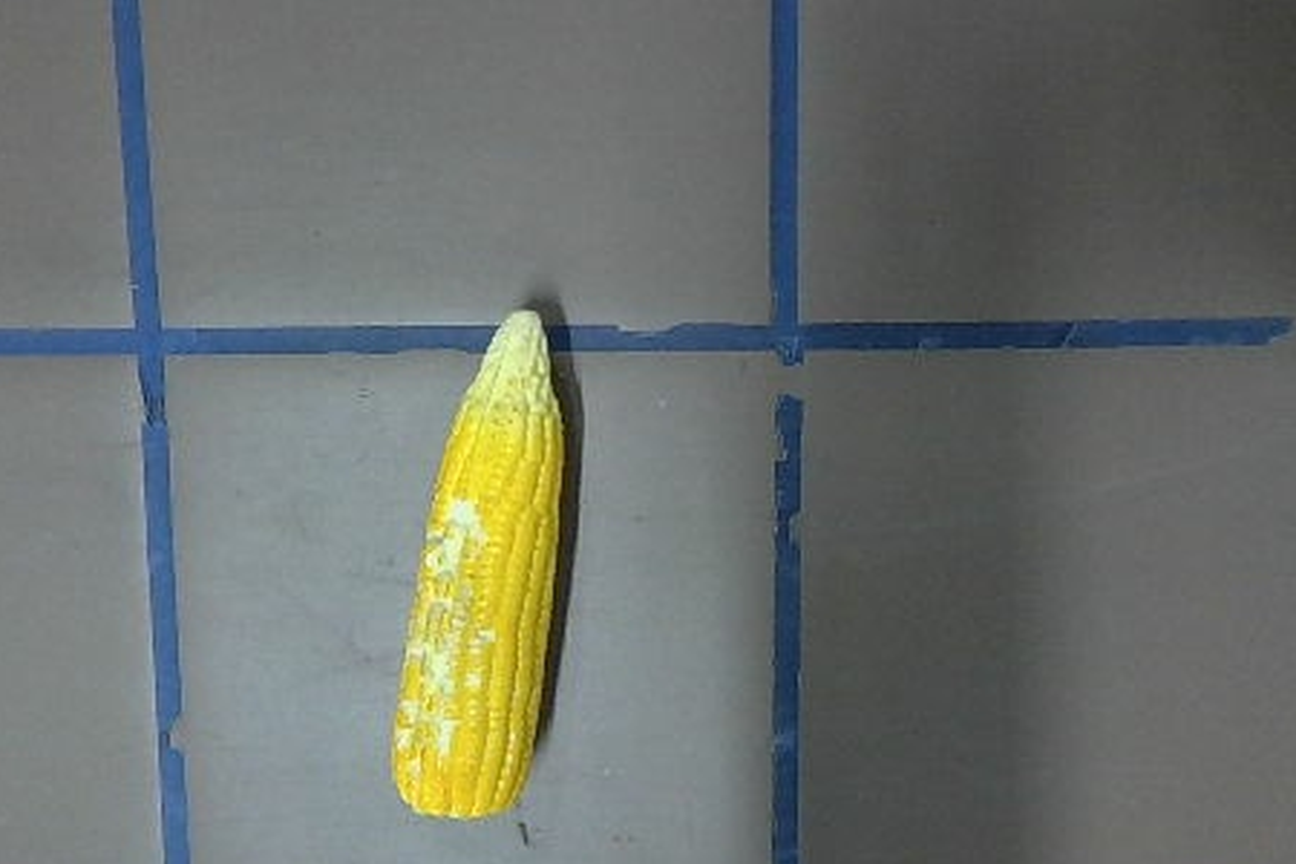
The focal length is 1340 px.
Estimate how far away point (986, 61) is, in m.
0.478
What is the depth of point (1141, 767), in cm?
51.4
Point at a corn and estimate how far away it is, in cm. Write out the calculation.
Position in the image: (465, 724)
Edges: (452, 815), (526, 313)
Span in the image = √((526 − 452)² + (815 − 313)²) = 507 px
True span ≈ 18.1 cm
Depth = focal length × true span / span in the image = 1340 × 18.1 / 507 = 47.8 cm
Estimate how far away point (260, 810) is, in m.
0.526
